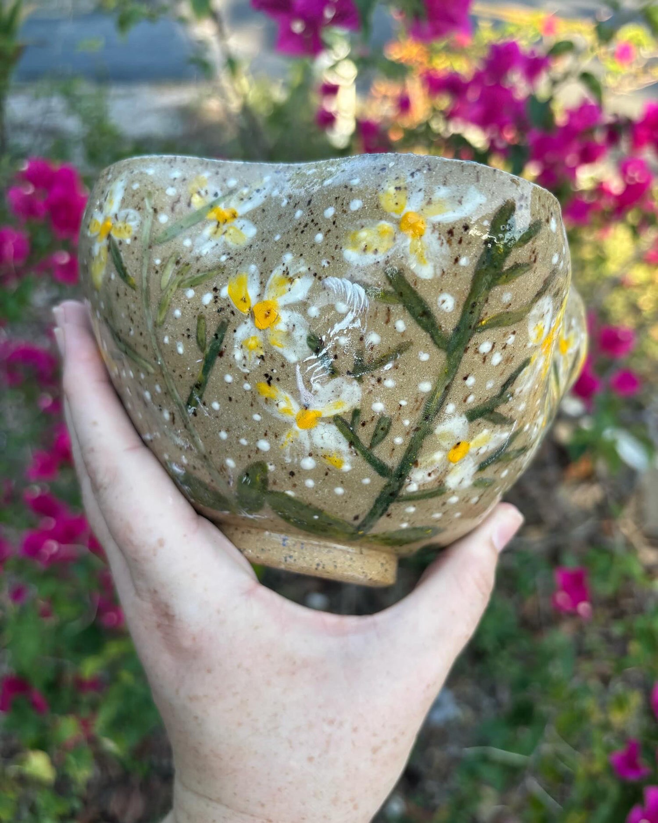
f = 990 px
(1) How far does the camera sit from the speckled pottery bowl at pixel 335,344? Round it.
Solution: about 25 cm
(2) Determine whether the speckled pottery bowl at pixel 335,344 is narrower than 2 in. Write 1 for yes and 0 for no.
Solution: 0
